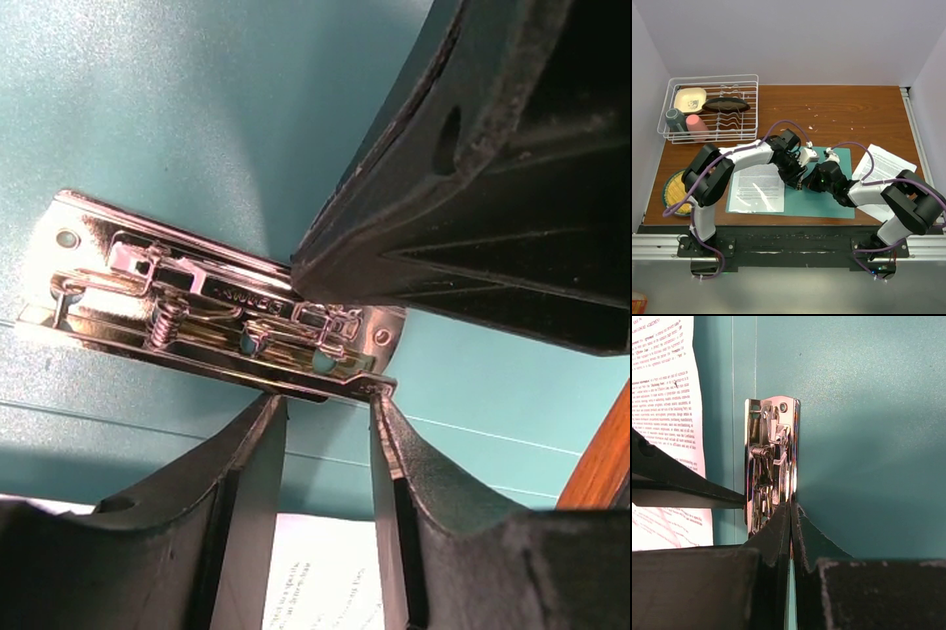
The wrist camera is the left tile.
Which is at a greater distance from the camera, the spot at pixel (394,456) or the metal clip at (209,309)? metal clip at (209,309)
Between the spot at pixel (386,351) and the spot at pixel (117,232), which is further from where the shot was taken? spot at pixel (386,351)
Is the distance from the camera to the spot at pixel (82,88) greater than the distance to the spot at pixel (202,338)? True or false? false
